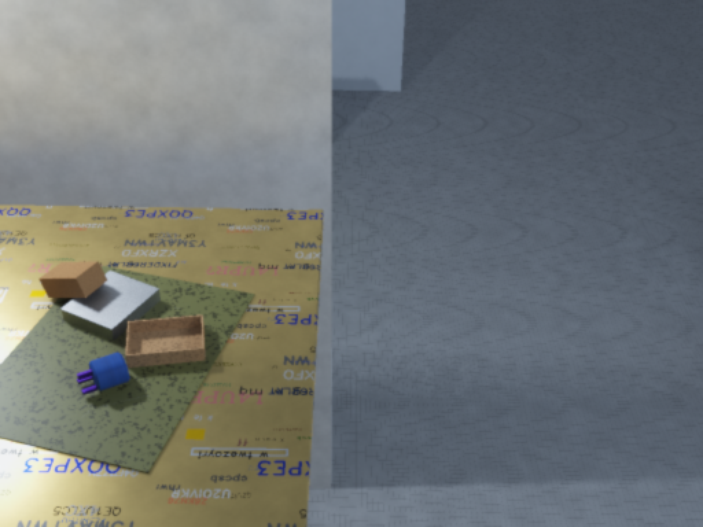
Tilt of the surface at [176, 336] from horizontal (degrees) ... 0
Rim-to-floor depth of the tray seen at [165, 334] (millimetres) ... 19
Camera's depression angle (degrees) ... 36
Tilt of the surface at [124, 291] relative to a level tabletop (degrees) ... 0
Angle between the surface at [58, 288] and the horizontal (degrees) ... 90
